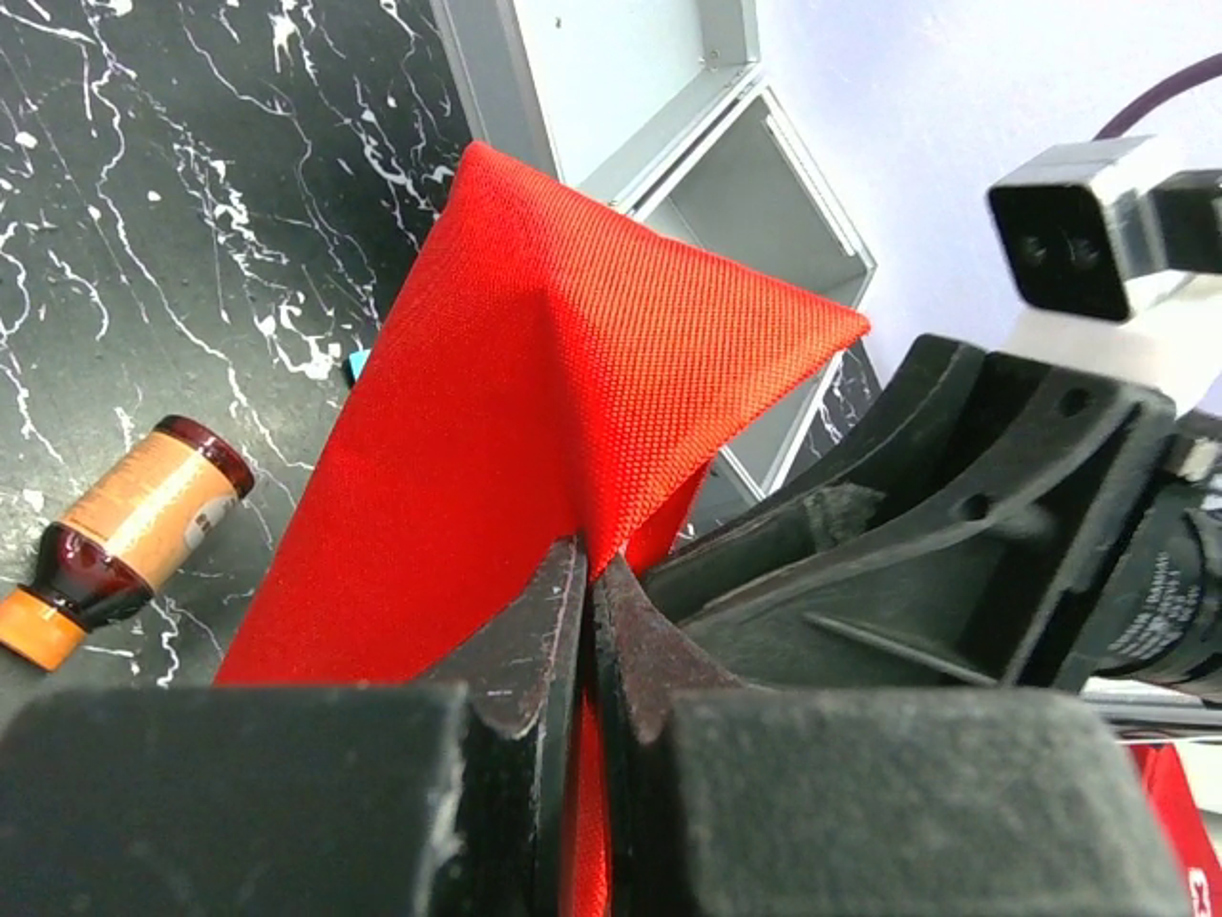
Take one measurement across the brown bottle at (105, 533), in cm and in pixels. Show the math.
Actual size ≈ 4.2 cm
Endpoints: (76, 502), (157, 589)
Apparent size = sqrt((157 - 76)^2 + (589 - 502)^2) = 119 px
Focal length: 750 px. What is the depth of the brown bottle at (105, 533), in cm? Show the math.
Distance from the camera = focal length * actual size / apparent size = 750 * 4.2 / 119 = 26.5 cm
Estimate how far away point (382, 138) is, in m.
0.426
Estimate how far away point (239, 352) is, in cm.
35.1
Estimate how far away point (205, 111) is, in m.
0.363
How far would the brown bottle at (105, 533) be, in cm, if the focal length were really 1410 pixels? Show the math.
Distance from the camera = focal length * actual size / apparent size = 1410 * 4.2 / 119 = 49.8 cm
